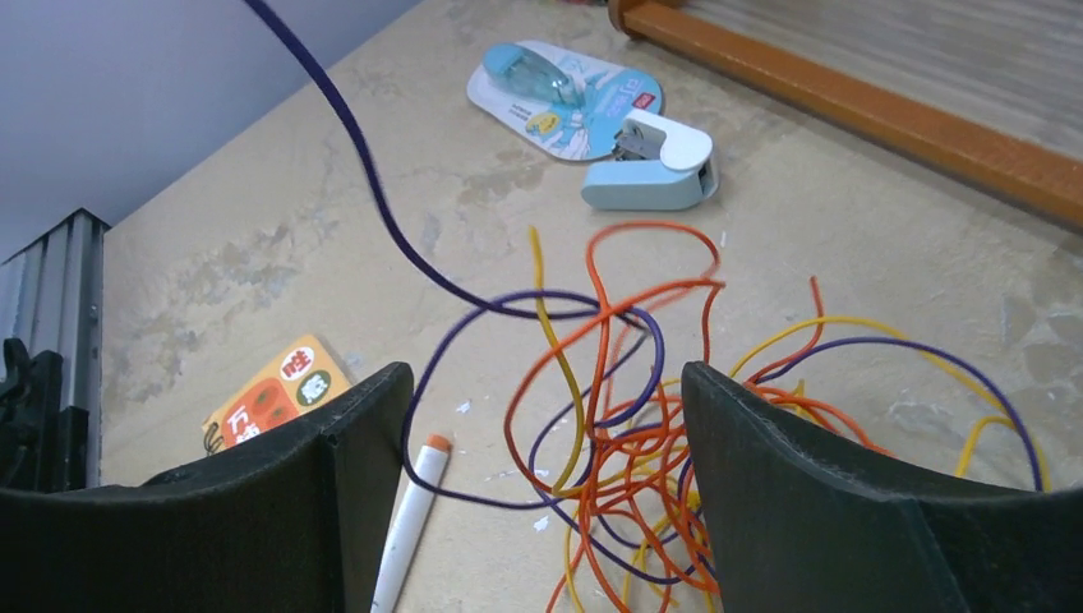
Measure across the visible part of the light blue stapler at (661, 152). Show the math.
True size ≈ 4.8 cm
Opposite edges: (642, 209), (672, 120)
Size in pixels = √((672 − 642)² + (209 − 120)²) = 94 px
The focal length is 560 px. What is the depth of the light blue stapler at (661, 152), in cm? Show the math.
Depth = focal length × true size / size in pixels = 560 × 4.8 / 94 = 28.6 cm
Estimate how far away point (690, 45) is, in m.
0.318
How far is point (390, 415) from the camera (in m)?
0.126
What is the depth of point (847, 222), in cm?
25.1
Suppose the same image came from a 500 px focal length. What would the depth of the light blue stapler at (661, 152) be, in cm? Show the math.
Depth = focal length × true size / size in pixels = 500 × 4.8 / 94 = 25.5 cm
